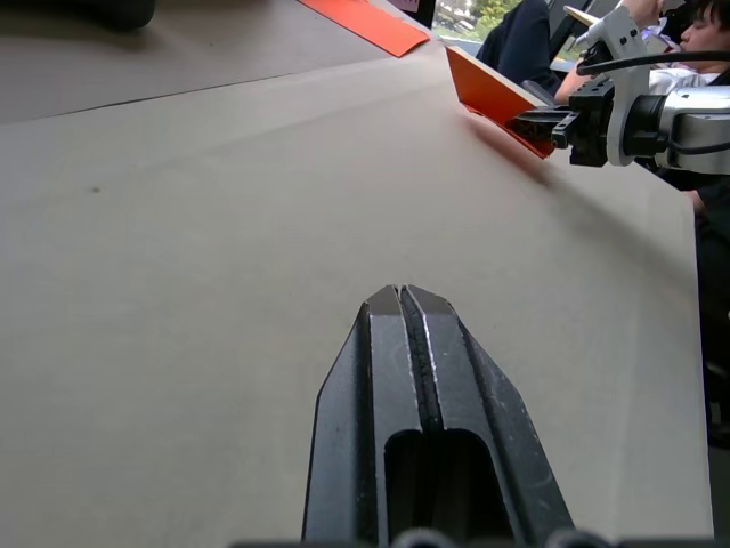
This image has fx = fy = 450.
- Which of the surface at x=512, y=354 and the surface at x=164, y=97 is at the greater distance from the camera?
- the surface at x=164, y=97
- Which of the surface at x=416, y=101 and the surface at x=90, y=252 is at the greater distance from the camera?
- the surface at x=416, y=101
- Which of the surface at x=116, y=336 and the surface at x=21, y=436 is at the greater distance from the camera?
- the surface at x=116, y=336
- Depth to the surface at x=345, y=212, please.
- 27.5 centimeters
